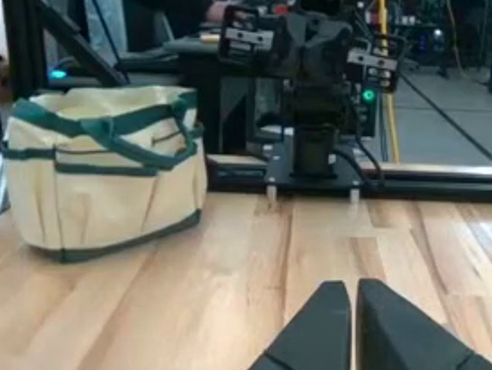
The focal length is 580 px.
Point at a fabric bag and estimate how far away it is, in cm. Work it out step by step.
Position in the image: (106, 171)
Endpoints: (93, 88), (117, 248)
Size in the image = sqrt((117 - 93)^2 + (248 - 88)^2) = 162 px
Actual size ≈ 15.4 cm
Depth = focal length * actual size / size in the image = 580 * 15.4 / 162 = 55.1 cm
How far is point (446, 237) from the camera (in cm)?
65.2
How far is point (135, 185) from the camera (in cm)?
54.3
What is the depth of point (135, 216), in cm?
56.3
